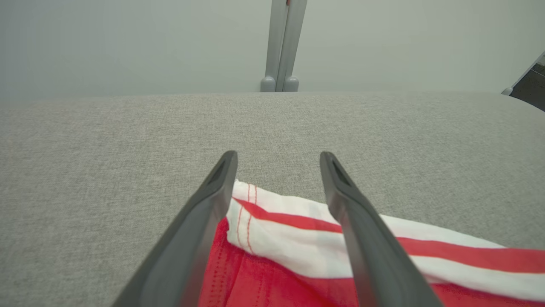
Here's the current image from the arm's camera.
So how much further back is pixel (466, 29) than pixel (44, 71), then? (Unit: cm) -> 14.7 cm.
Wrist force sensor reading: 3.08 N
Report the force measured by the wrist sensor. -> 3.08 N
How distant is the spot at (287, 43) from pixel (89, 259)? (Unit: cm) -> 52.3 cm.
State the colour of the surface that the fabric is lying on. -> The surface is grey.
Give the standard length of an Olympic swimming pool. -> 50 metres
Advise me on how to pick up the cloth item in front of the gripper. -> Pinch a fold gently and lift slowly.
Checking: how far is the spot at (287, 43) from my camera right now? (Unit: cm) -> 50.4 cm.
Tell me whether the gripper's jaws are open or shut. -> The gripper's jaws are open.
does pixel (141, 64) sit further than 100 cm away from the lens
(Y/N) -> N.
